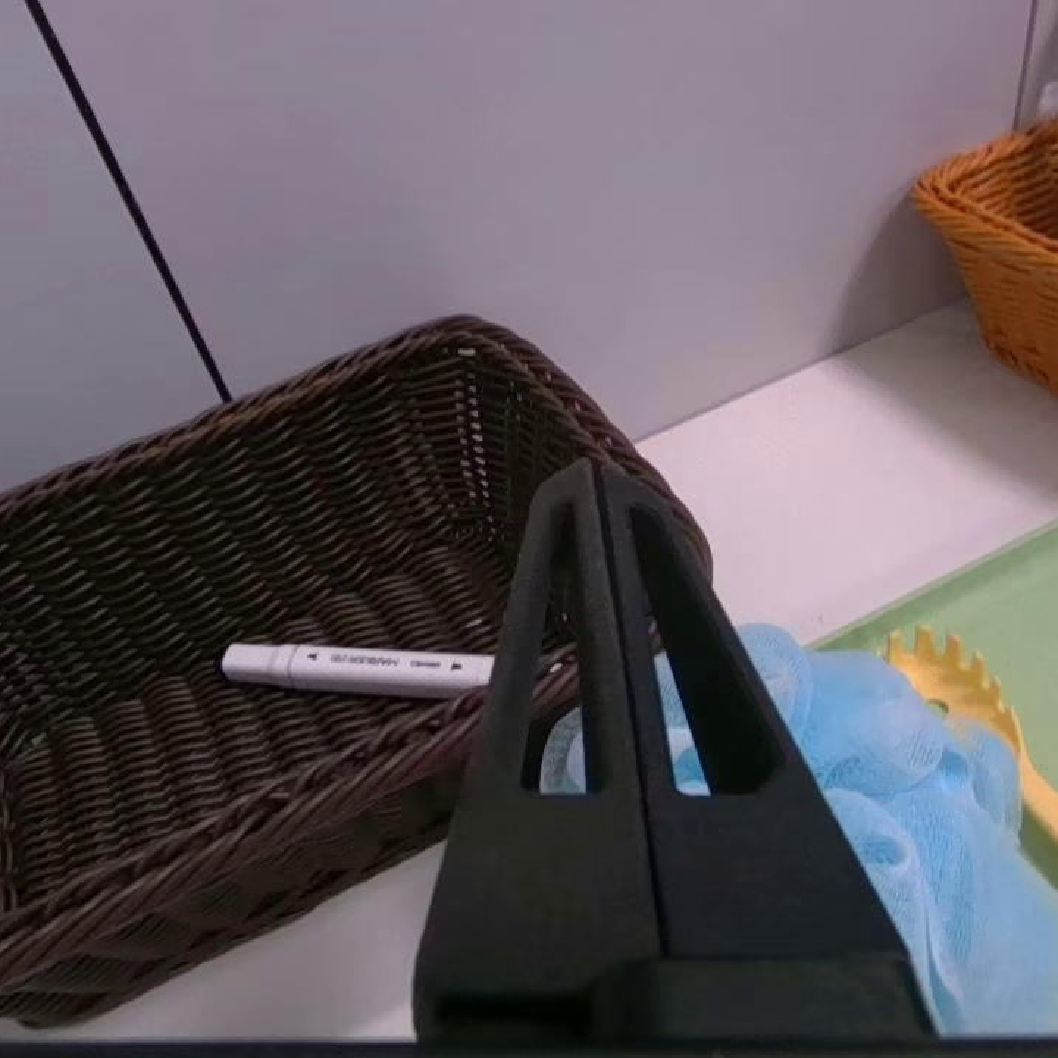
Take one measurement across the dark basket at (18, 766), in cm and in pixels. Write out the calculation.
Physical size ~ 19.1 cm
Edge pixels: (53, 473), (276, 927)
Apparent size = sqrt((276 - 53)**2 + (927 - 473)**2) = 506 px
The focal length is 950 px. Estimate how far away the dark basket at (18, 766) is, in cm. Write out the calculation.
Depth = focal length * physical size / apparent size = 950 * 19.1 / 506 = 35.9 cm
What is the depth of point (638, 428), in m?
0.478
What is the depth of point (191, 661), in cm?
41.7
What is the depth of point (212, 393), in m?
0.385
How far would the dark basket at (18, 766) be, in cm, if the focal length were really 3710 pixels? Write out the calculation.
Depth = focal length * physical size / apparent size = 3710 * 19.1 / 506 = 140.0 cm
